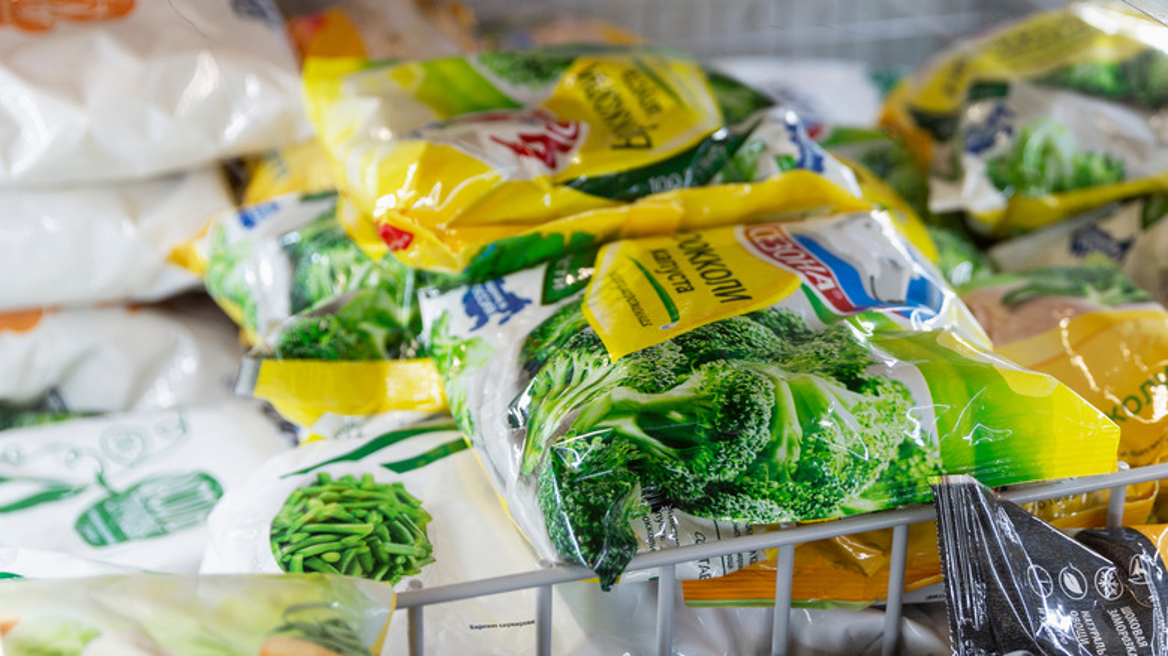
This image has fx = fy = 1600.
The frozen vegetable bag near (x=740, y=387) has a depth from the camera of 53.6 cm.
